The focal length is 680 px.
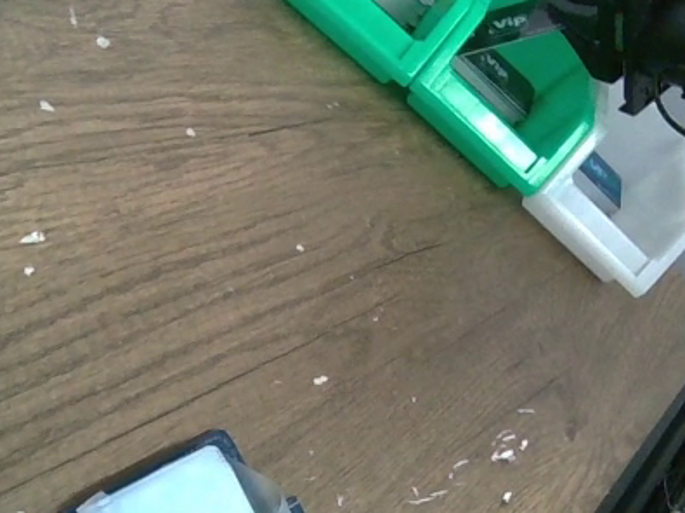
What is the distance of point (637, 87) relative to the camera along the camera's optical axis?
503 mm

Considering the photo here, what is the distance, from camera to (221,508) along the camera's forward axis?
25.4 centimetres

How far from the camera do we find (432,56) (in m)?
0.471

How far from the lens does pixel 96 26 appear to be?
0.372 meters

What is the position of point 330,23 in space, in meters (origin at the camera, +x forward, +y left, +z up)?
(0.482, 0.009, 0.159)

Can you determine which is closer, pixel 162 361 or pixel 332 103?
pixel 162 361

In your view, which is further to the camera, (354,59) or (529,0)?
(529,0)

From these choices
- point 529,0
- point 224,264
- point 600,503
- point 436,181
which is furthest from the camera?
point 529,0

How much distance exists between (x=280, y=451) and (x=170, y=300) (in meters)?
0.085

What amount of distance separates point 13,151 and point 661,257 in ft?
1.468

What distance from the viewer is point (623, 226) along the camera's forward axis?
0.590 m

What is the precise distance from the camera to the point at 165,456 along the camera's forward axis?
10.55 inches

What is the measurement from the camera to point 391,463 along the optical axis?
0.335 meters

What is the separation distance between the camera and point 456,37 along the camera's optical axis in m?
0.467

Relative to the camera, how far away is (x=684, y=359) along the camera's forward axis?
584 millimetres

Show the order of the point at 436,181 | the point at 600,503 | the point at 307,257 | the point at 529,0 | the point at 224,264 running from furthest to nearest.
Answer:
1. the point at 529,0
2. the point at 436,181
3. the point at 600,503
4. the point at 307,257
5. the point at 224,264

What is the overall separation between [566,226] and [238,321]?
11.39 inches

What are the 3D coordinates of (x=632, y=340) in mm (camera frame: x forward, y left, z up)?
(545, -232, -68)

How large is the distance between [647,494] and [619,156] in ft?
1.042

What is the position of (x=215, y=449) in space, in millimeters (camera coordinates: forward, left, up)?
(266, 51, -78)

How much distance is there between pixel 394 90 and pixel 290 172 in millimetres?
153

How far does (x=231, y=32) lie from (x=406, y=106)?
145 mm

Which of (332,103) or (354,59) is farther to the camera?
(354,59)
